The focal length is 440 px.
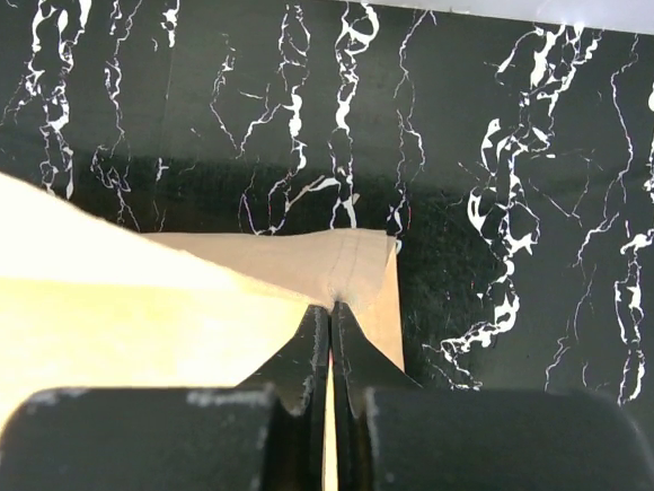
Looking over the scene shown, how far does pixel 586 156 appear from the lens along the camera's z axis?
0.996 ft

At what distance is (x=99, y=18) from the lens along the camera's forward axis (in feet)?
1.041

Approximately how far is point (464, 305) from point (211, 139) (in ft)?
0.701

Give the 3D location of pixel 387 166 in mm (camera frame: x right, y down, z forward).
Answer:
(42, -55, 310)

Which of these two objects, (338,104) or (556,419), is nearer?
(556,419)

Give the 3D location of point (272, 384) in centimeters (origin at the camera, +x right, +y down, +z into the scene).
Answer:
(-1.0, 2.5, 8.0)

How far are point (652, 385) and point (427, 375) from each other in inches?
6.27

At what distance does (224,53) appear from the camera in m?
0.314

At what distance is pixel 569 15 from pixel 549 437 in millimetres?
343

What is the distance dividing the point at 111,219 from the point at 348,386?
0.956 feet

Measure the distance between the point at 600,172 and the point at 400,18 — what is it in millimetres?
176

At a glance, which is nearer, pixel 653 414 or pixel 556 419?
pixel 556 419

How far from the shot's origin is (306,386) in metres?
0.078

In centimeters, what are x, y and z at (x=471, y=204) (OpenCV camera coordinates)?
(10.2, -2.8, 30.8)

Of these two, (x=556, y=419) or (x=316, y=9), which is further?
(x=316, y=9)

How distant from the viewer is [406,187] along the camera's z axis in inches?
12.19

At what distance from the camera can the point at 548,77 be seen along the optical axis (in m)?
0.304

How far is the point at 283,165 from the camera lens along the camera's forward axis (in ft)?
1.028

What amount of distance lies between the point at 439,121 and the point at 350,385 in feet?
0.871

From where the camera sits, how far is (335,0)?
31.0 centimetres

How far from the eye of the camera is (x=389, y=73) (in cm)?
30.9
